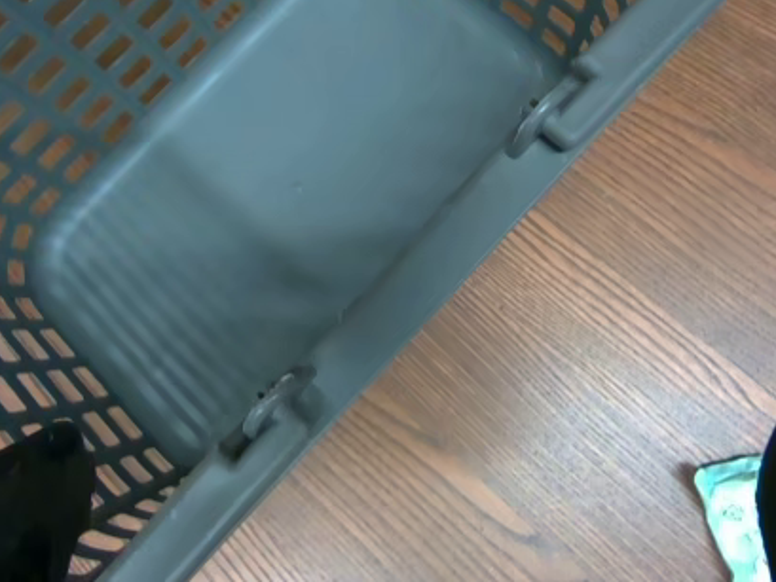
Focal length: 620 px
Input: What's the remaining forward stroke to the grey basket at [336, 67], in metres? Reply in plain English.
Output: 0.386 metres more.
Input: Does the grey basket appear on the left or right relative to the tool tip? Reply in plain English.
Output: Pretty sure it's left.
